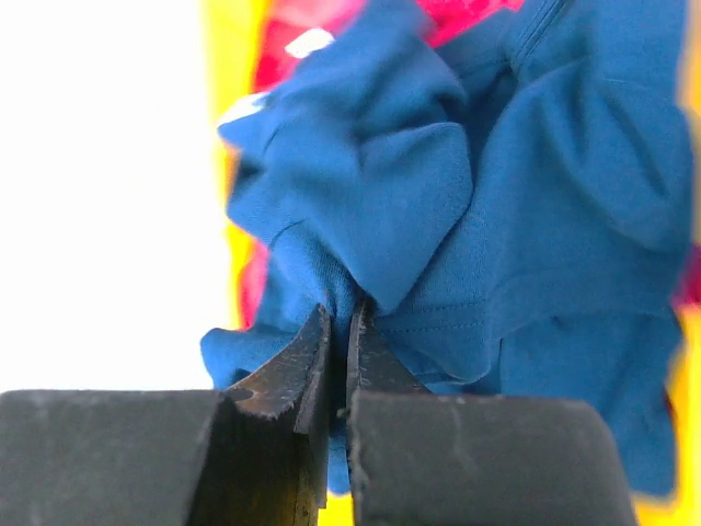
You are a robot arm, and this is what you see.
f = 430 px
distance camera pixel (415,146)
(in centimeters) roughly 14.4 cm
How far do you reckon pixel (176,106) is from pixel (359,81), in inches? roughly 7.5 in
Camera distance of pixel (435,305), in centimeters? roughly 14.5 cm
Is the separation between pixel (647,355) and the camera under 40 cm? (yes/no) yes
